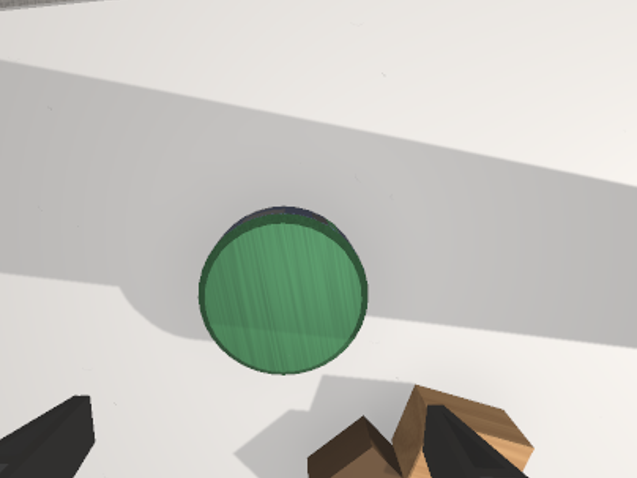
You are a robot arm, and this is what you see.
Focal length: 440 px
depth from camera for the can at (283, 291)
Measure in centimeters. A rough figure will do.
around 21 cm
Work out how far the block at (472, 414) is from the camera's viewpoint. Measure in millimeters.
around 254 mm
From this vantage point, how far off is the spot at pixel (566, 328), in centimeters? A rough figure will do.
around 27 cm
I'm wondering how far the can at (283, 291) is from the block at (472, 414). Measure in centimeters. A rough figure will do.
around 13 cm
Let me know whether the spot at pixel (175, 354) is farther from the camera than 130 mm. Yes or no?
yes
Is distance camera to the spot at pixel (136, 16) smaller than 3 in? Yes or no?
no
